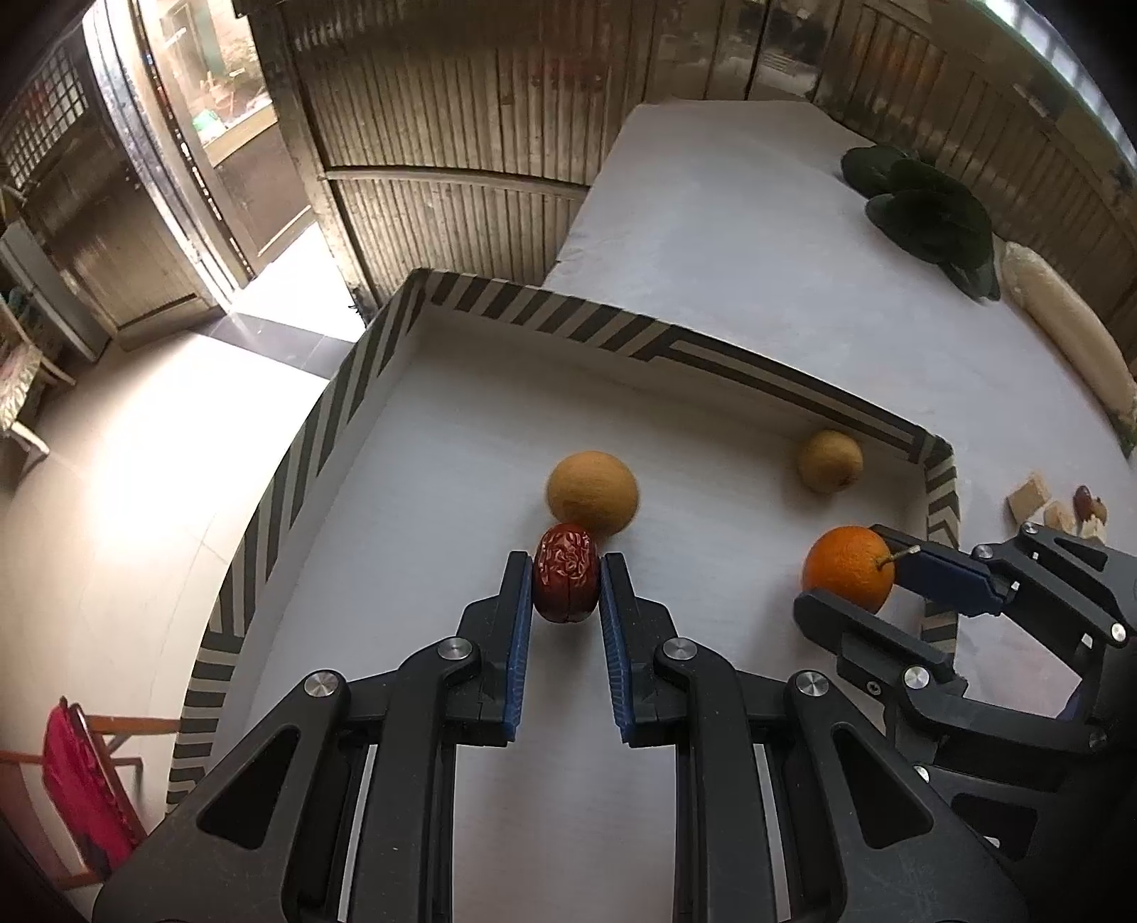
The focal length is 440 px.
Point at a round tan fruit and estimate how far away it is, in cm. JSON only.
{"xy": [591, 493], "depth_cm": 12.5}
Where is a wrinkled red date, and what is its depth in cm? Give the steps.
Location: (566, 581)
Opposite edges: (566, 524), (566, 623)
Apparent span = 623 - 524 = 99 px
Real span ≈ 2.7 cm
Depth = focal length · real span / apparent span = 440 · 2.7 / 99 = 12.0 cm
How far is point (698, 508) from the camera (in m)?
0.146
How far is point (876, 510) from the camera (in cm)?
14.5
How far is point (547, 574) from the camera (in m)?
0.112
